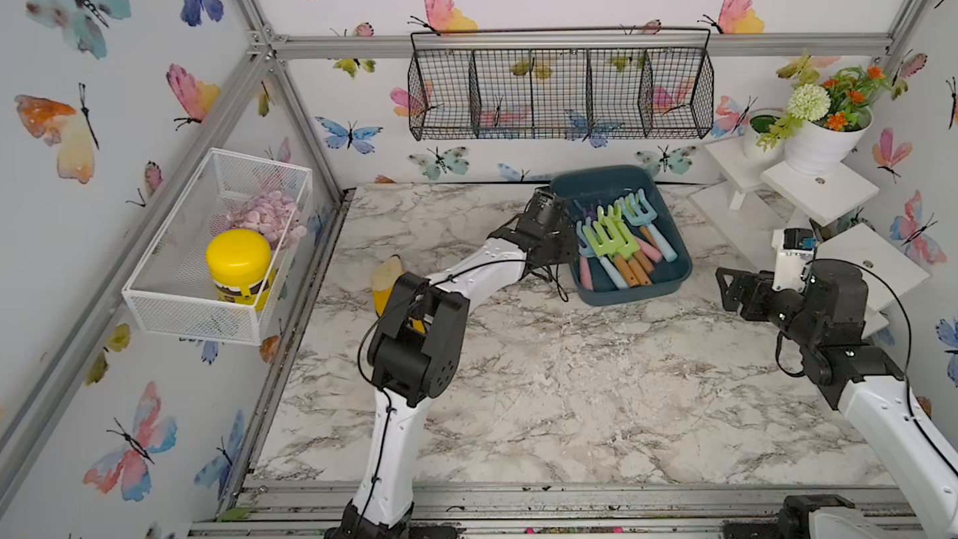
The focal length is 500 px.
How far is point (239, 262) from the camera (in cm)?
64.4
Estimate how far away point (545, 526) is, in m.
0.787
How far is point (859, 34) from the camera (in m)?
0.947
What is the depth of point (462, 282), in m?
0.623
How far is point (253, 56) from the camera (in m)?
0.913
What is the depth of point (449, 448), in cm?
85.4
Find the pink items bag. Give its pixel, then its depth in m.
(275, 216), 0.705 m
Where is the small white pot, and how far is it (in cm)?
(755, 122), 104.2 cm
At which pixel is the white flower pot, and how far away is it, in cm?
(817, 148), 89.4 cm
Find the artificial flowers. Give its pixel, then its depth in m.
(843, 102), 0.843 m
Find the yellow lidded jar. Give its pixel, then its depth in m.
(239, 258), 0.645 m
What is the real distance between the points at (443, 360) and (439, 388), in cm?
3.9
